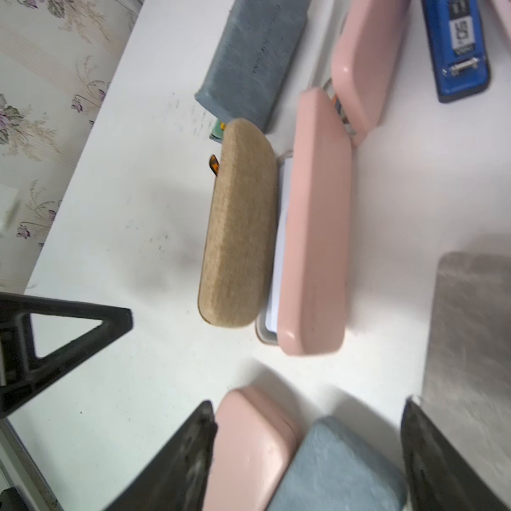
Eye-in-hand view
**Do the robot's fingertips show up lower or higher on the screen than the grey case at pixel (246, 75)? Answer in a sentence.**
In the image, the robot's fingertips appear lower than the grey case at pixel (246, 75).

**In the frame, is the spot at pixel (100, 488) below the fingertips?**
Yes.

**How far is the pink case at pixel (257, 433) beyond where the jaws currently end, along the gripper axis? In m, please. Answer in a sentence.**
Counting only the direction the gripper points, the pink case at pixel (257, 433) is ahead of the jaw tips by 0.064 metres.

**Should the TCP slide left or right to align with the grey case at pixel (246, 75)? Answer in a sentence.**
To center on the grey case at pixel (246, 75), the arm must translate left.

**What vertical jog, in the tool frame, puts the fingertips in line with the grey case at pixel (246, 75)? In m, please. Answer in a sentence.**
The up/down move of the end effector in its own frame that lines it up with the grey case at pixel (246, 75) is 0.108 metres up.

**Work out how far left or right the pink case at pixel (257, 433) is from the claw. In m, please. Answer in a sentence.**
To line the gripper up with the pink case at pixel (257, 433), it needs to move 0.029 metres to the left.

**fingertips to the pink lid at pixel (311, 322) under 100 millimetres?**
yes

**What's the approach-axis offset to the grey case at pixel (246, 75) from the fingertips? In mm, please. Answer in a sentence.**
Only counting the approach direction, the grey case at pixel (246, 75) is forward of the fingertip plane by 244 millimetres.

